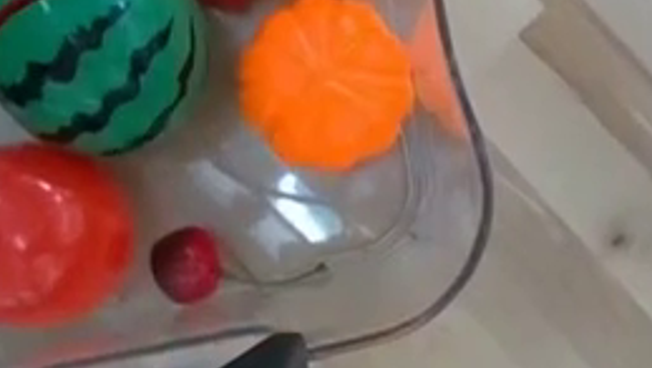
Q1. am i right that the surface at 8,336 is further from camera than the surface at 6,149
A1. Yes

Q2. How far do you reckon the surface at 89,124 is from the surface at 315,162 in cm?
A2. Roughly 6 cm in a straight line.

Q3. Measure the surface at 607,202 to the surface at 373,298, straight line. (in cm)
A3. About 8 cm apart.

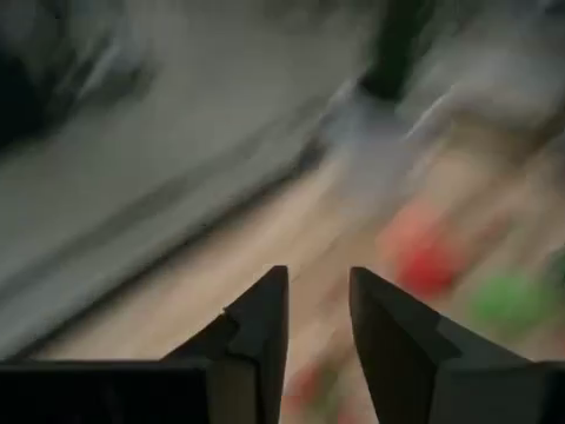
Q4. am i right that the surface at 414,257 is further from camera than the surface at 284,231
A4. No

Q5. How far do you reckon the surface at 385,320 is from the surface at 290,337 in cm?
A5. Roughly 34 cm in a straight line.

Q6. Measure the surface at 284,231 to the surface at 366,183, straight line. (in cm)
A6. About 13 cm apart.

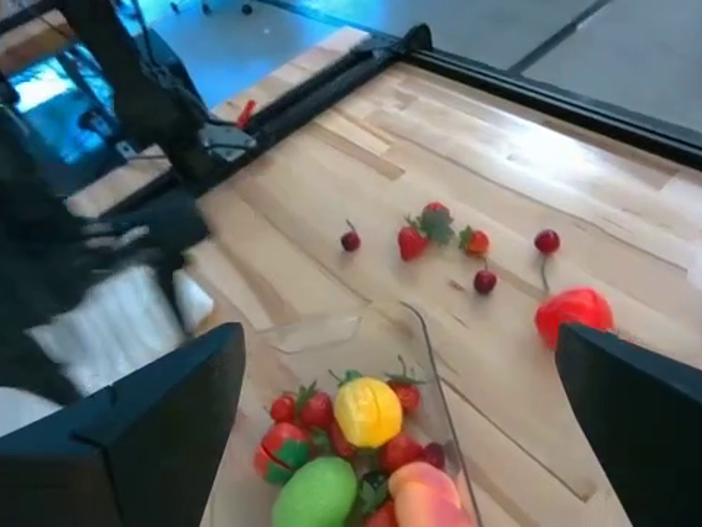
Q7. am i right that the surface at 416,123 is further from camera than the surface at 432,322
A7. Yes

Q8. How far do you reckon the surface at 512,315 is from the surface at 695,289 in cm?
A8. Roughly 16 cm in a straight line.

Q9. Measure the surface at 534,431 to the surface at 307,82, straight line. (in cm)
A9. About 61 cm apart.

